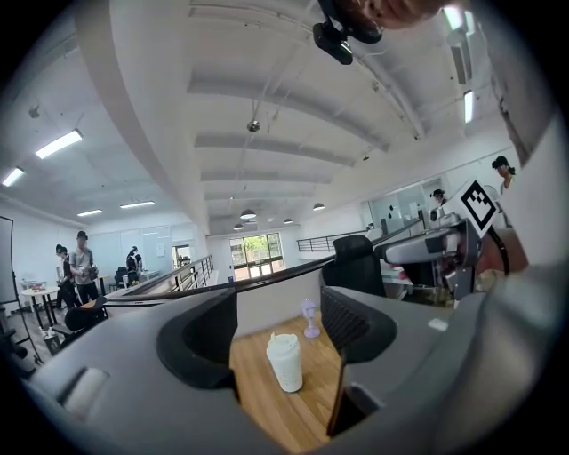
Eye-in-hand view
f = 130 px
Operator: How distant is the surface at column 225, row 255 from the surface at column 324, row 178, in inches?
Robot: 237.5 inches
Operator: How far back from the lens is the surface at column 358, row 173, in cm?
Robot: 487.3 centimeters
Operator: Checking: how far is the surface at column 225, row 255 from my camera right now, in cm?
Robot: 630.1 centimeters
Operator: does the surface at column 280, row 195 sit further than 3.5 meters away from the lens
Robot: Yes
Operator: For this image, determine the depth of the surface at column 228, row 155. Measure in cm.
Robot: 329.2 centimeters
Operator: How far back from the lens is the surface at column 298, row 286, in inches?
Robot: 30.1 inches
